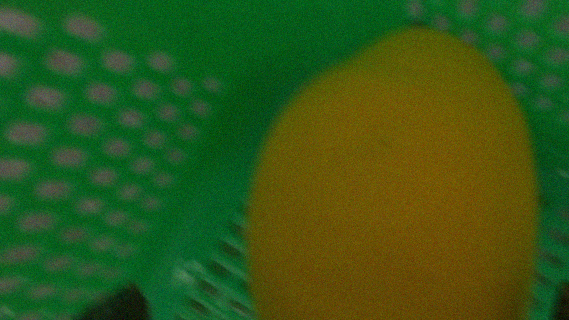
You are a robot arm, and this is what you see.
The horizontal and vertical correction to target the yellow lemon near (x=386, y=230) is 0.3 in to the right and 0.6 in up.
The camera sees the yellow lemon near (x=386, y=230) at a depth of 3.7 in.
